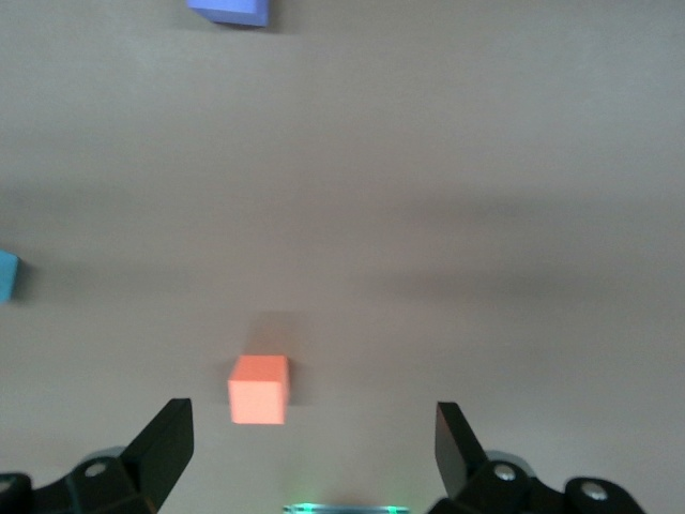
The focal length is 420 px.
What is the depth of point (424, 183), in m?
0.478
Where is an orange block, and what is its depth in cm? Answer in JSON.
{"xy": [258, 388], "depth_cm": 50.3}
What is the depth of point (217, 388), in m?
0.571
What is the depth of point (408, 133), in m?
0.460
